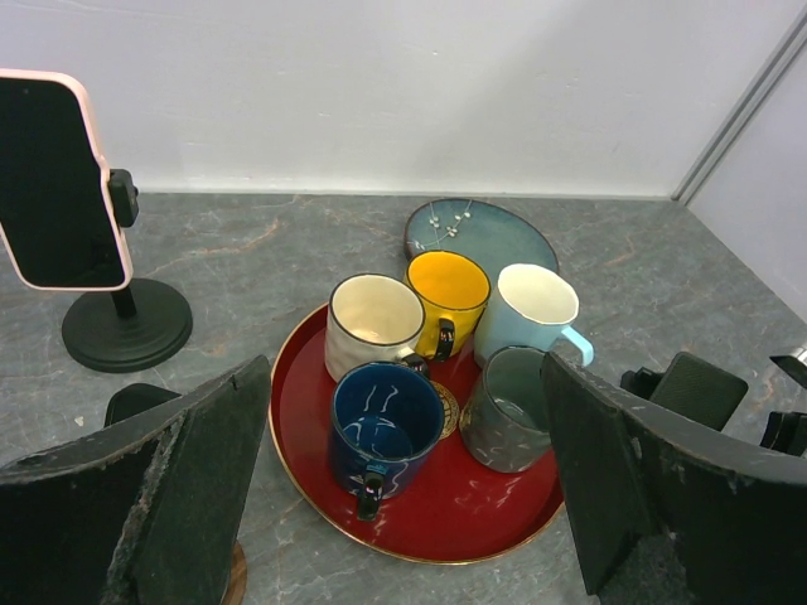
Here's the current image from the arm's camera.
end effector tip to the red tray near (463, 511) distance: 12.7 inches.
left/right shift for the pale blue mug near (534, 305): Right 4.9 inches.
distance from fingertips to the round stand near (121, 333): 16.1 inches.
the dark blue mug near (385, 406) left-right relation to gripper: Left.
